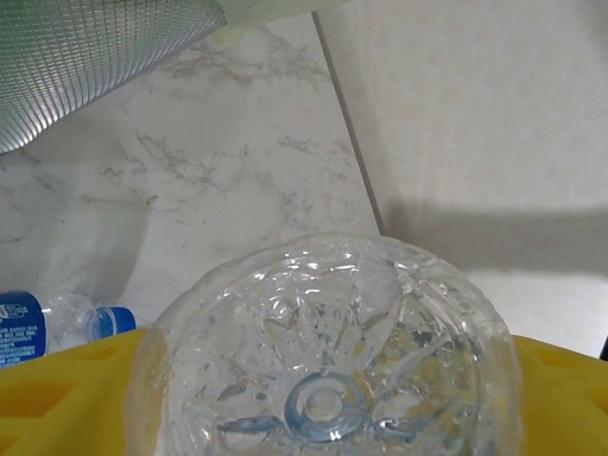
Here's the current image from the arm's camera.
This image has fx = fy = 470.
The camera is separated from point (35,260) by 0.322m.
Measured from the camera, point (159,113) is 0.442m away.
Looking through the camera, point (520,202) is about 0.692m away.
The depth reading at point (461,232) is 0.751m.
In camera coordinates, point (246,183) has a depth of 0.518m.
